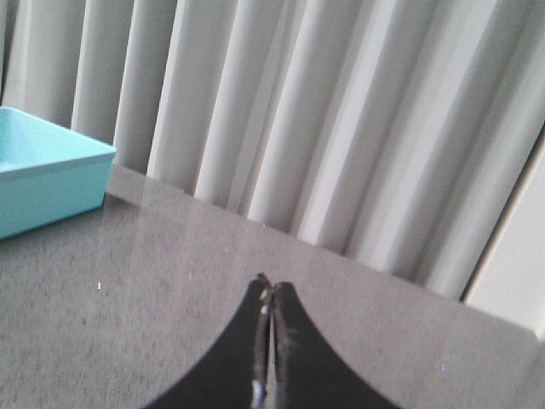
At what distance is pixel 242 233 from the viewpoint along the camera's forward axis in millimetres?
745

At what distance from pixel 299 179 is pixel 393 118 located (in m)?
0.20

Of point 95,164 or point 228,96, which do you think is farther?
point 228,96

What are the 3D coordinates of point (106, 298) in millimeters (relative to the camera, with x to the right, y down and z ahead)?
(-196, 120, 487)

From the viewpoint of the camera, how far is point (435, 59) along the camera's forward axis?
66.8cm

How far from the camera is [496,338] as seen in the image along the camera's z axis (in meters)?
0.63

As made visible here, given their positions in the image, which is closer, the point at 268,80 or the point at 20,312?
the point at 20,312

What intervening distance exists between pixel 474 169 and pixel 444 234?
123 mm

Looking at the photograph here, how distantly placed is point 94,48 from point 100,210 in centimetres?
35.0

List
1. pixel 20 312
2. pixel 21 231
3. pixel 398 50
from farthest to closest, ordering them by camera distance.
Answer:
pixel 398 50 > pixel 21 231 > pixel 20 312

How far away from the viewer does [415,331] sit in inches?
23.37

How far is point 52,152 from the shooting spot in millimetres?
702

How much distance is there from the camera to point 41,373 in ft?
1.21

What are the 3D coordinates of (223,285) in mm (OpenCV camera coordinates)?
(-72, 124, 574)

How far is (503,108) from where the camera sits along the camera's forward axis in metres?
0.66

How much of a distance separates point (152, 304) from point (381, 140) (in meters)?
0.46

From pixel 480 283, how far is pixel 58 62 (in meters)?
0.92

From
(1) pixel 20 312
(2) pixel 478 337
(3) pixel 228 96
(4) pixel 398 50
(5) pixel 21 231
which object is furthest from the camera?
(3) pixel 228 96

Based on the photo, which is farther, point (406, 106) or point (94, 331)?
point (406, 106)

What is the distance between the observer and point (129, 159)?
2.884 ft

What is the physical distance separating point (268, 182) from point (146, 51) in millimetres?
343

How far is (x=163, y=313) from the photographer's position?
49.0 cm

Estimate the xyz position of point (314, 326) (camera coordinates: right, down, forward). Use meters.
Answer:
(0.008, 0.028, 0.088)
